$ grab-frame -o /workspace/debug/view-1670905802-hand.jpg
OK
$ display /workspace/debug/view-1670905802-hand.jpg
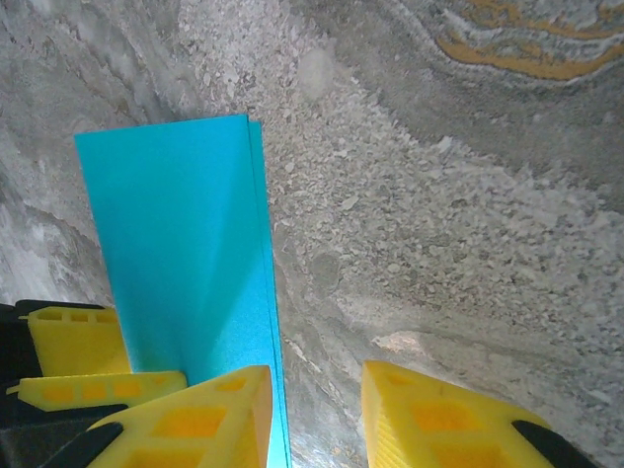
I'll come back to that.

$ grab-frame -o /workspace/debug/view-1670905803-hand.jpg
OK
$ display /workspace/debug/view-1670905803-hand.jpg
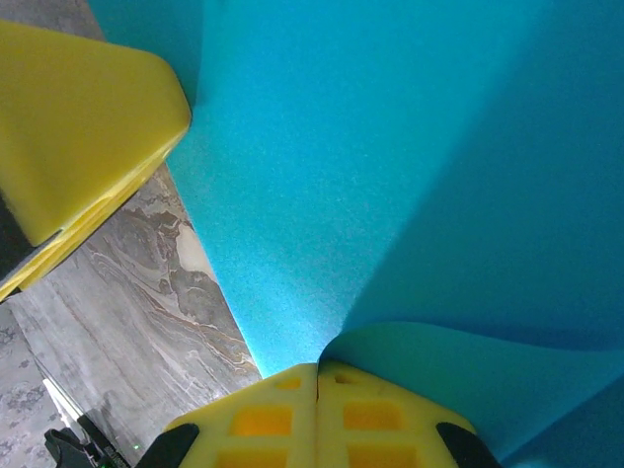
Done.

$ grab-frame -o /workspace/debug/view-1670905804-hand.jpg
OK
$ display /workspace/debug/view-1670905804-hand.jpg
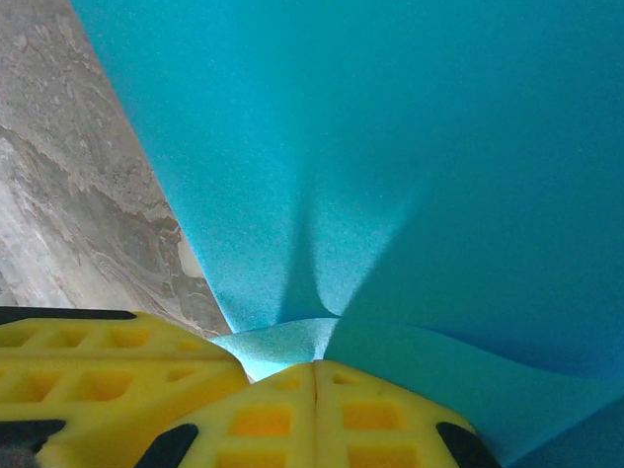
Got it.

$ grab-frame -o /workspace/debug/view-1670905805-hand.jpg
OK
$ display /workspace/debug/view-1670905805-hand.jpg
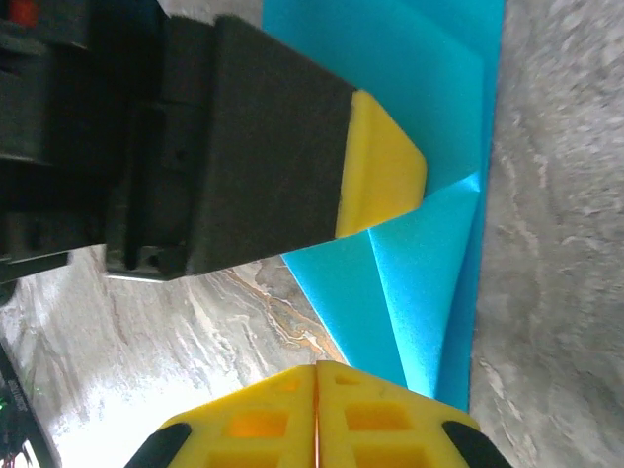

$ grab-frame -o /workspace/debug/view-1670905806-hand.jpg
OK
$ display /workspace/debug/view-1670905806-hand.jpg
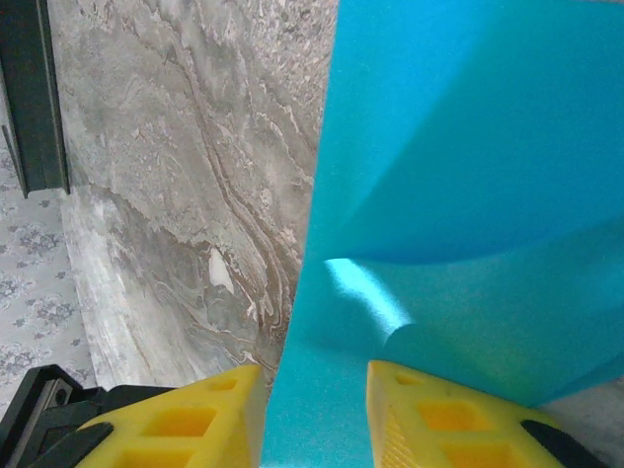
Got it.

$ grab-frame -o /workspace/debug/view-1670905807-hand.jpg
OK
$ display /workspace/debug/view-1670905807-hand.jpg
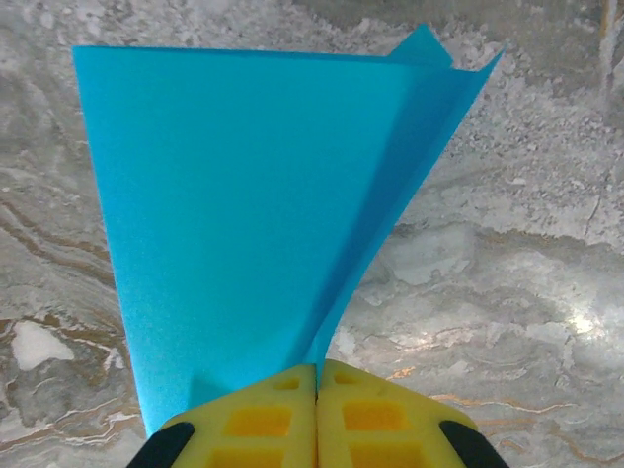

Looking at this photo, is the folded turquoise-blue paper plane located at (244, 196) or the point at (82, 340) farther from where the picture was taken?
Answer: point at (82, 340)
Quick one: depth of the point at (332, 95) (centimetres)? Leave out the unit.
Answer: 9.5
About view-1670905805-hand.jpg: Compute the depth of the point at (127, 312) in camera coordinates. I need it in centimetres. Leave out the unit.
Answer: 24.3
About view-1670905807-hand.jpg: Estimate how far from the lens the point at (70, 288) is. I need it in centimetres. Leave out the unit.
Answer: 12.4
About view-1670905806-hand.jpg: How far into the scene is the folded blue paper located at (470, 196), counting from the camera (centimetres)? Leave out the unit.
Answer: 6.8
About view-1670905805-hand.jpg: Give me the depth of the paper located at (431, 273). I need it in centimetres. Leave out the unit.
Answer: 11.8
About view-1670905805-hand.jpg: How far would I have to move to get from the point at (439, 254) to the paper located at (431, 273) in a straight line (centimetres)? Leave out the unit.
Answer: 0.7
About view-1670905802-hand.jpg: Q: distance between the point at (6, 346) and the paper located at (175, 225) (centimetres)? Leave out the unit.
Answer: 10.1
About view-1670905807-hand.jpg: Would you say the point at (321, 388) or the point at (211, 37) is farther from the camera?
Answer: point at (211, 37)
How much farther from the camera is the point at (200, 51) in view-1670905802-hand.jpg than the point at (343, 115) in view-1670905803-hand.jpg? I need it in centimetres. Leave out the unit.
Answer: 6.6
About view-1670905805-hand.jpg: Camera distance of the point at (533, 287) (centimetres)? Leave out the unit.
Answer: 10.2
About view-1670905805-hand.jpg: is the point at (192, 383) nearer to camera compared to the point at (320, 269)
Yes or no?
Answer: no
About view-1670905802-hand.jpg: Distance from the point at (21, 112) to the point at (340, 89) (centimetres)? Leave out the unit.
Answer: 28.8
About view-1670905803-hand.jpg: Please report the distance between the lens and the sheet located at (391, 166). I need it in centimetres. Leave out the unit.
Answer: 6.1
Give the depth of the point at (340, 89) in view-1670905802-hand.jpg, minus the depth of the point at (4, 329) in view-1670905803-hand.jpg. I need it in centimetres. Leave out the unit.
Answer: -47.0
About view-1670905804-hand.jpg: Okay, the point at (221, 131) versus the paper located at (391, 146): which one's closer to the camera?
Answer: paper located at (391, 146)
